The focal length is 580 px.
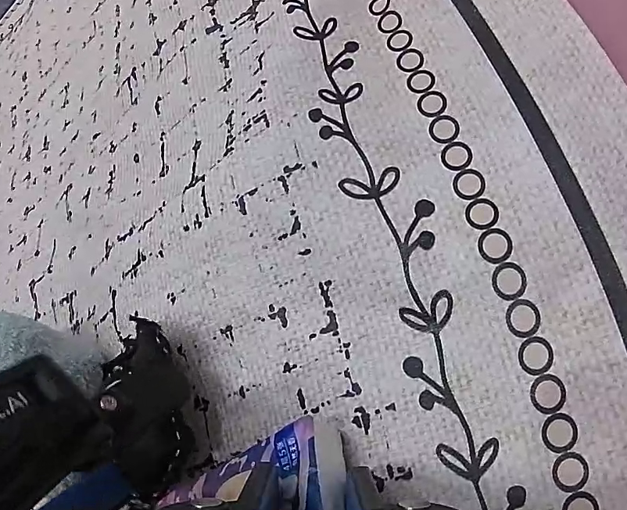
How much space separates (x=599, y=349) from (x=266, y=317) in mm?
110

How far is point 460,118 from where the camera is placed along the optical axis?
18.9cm

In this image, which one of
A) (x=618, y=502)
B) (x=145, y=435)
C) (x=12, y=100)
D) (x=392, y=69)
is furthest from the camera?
(x=12, y=100)

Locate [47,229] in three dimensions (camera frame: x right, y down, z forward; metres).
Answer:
(-0.156, -0.019, 0.320)

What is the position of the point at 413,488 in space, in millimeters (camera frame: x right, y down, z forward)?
(29, 67, 159)

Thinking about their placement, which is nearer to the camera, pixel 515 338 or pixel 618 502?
pixel 618 502

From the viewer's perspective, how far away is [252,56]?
245 millimetres

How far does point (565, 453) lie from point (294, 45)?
182 mm

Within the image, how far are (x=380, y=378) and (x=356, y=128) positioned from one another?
0.288ft

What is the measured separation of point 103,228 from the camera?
0.274 m

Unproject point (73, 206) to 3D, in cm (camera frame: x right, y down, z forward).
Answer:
(-13.2, -3.0, 30.4)

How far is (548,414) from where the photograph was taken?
148 mm

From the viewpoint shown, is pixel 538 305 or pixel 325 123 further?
pixel 325 123

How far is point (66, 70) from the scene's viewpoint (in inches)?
14.81

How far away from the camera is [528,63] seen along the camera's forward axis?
18.0cm

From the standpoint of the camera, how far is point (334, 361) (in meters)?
0.184

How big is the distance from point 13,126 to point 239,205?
29.8 cm

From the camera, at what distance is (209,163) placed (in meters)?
0.235

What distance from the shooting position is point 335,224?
19.7cm

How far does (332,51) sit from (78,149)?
178 millimetres

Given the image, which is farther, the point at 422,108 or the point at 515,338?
the point at 422,108

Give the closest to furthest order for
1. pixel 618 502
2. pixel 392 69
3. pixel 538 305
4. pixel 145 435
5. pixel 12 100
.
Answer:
pixel 618 502
pixel 538 305
pixel 145 435
pixel 392 69
pixel 12 100

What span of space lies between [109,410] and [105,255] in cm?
10.7
